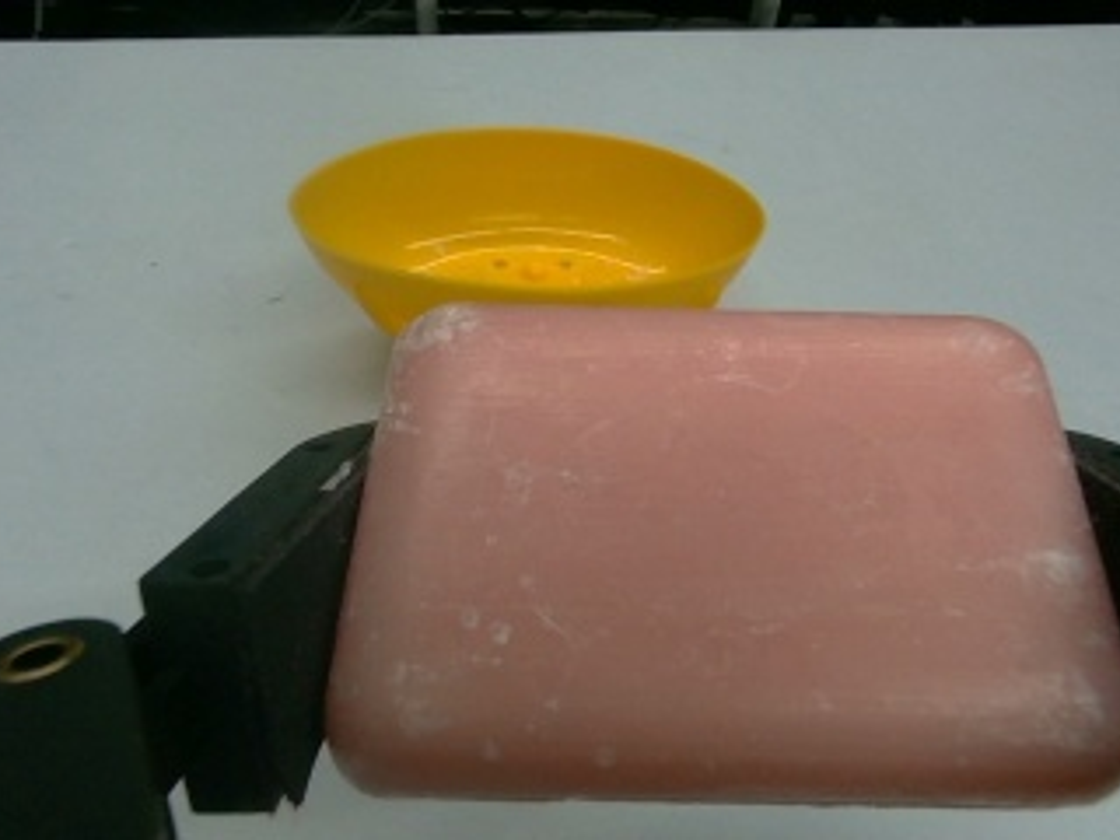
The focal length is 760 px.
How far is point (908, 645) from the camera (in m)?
0.070
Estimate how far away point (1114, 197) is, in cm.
37.0
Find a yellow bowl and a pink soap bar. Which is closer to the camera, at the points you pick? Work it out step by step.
Yellow bowl: pixel (474, 215), depth ≈ 23.7 cm
Pink soap bar: pixel (729, 586), depth ≈ 7.2 cm
Depths: 7.2 < 23.7
Closer: pink soap bar
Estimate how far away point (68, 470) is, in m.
0.199
